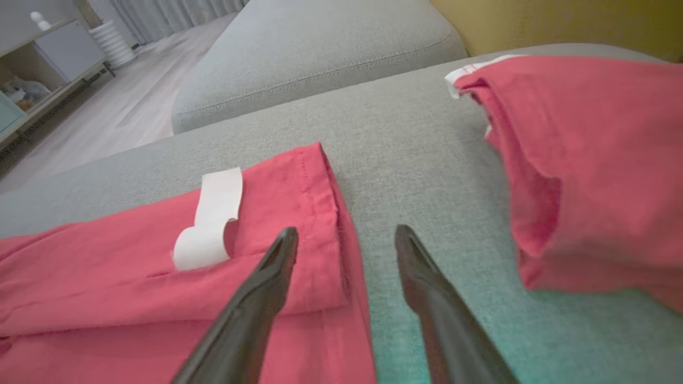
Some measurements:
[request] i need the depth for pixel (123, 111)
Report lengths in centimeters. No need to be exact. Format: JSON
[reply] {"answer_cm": 157}
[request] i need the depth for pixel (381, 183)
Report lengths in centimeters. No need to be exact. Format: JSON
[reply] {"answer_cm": 17}
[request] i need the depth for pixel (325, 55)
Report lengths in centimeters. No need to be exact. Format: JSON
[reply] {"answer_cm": 42}
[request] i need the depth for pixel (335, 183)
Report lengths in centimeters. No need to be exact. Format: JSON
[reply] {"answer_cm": 15}
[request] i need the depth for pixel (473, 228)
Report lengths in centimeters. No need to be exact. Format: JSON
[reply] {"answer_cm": 13}
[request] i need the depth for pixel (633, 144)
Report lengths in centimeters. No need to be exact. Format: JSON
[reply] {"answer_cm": 9}
